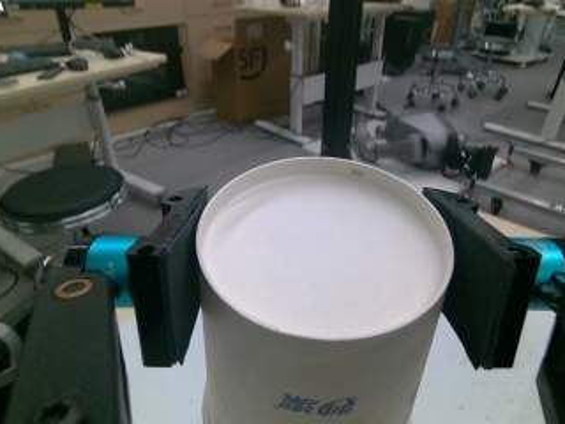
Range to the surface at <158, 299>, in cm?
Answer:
8 cm
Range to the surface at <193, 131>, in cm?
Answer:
253 cm
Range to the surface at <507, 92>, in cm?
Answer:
333 cm
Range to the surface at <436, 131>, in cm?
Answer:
188 cm
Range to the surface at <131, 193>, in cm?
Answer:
185 cm
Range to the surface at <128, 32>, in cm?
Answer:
229 cm
